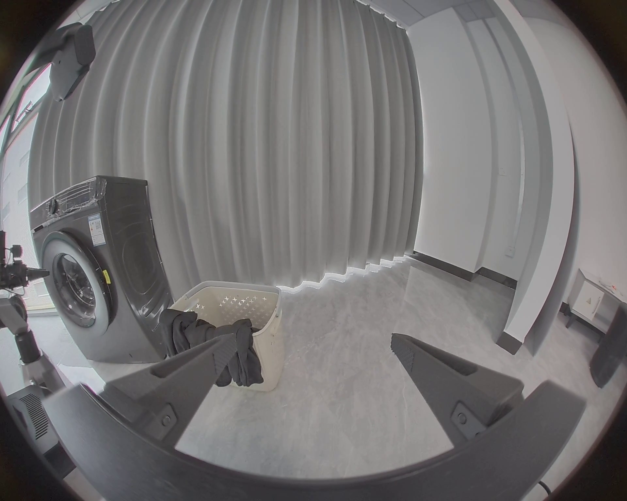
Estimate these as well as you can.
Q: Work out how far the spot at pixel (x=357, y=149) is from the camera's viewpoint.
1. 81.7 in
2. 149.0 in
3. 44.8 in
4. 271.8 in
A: 3. 44.8 in
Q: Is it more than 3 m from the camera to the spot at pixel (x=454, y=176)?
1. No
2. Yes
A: 1. No
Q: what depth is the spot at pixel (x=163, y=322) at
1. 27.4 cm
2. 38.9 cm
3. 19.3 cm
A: 2. 38.9 cm
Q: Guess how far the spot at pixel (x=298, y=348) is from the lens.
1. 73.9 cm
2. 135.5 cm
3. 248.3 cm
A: 1. 73.9 cm
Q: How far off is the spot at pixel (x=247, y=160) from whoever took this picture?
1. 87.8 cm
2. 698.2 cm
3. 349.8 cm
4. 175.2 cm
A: 1. 87.8 cm
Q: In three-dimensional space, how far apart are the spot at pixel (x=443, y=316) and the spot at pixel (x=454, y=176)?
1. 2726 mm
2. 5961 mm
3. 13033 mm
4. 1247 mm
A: 4. 1247 mm
